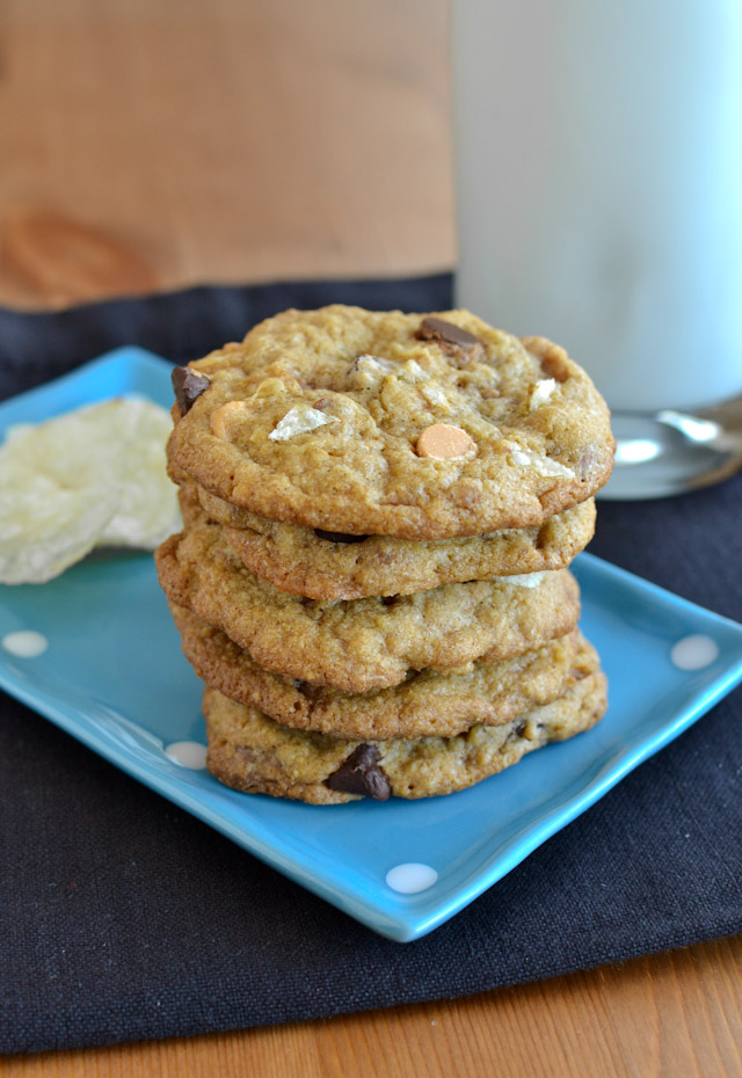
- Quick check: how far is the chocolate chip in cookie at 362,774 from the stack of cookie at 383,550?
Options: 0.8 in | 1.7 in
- 1.7 in
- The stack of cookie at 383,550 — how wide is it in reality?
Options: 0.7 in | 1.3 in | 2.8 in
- 2.8 in
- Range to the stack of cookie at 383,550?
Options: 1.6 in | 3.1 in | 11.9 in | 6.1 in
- 11.9 in
